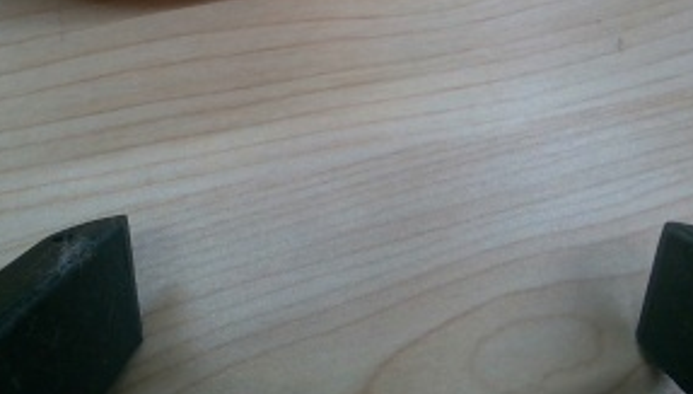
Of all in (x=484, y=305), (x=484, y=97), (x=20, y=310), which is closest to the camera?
(x=20, y=310)

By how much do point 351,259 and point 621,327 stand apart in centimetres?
5.2

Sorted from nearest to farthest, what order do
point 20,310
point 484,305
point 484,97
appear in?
point 20,310 < point 484,305 < point 484,97

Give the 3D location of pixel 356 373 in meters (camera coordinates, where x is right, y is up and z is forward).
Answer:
(0.002, -0.031, 0.092)

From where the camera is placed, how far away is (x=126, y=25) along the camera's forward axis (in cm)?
13.0

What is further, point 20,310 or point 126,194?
point 126,194

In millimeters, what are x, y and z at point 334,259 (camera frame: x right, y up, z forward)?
(-2, -12, 102)

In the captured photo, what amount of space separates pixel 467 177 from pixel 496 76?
0.029 meters

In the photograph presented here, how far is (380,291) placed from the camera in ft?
0.325

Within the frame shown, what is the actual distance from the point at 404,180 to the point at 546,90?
4.2 centimetres

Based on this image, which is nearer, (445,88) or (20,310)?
(20,310)

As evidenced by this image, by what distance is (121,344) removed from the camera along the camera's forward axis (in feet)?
0.262

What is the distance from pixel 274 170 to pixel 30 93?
2.40 inches

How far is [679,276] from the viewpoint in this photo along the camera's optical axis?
7.7 cm

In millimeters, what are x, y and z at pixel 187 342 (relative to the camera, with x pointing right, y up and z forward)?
(-29, -27, 94)

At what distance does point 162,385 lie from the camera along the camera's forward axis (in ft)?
0.297

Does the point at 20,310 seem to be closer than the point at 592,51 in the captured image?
Yes

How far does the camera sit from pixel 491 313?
0.098m

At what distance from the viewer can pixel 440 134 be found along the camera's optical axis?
116 millimetres

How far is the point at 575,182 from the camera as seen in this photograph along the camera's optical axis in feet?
0.365

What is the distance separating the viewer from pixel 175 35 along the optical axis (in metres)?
0.129

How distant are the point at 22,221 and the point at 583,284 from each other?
11.2 centimetres

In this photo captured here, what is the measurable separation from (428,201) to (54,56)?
9.5cm
